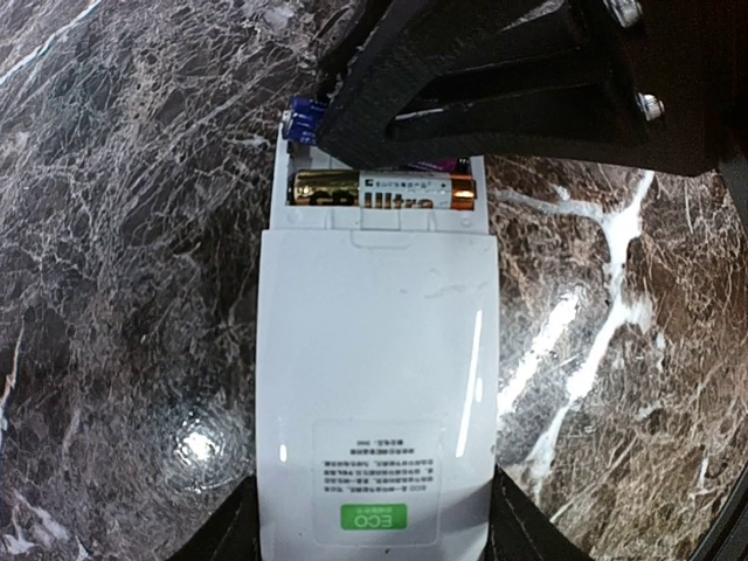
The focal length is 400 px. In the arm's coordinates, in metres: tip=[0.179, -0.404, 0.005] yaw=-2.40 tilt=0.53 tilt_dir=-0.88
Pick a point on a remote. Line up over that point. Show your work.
Remote: pixel (374, 351)
Going straight down, the gripper lands at: (373, 494)
Error right in the image ≈ 0.001 m
Error up in the image ≈ 0.038 m
Image right, in the arm's axes = (cos(yaw), sin(yaw)) = (cos(-2.40), sin(-2.40)) = (-0.737, -0.675)
Image up, in the arm's axes = (-sin(yaw), cos(yaw)) = (0.675, -0.737)
Move = error right × image right + error up × image up = 0.001 × (-0.737, -0.675) + 0.038 × (0.675, -0.737) = (0.025, -0.029) m
Goal = tip + move = (0.179, -0.404) + (0.025, -0.029) = (0.204, -0.433) m
Length of the move = √(0.025² + (-0.029)²) = 0.038 m
Lined up before moving (within 0.02 m)? 0.038 ≥ 0.02, so no
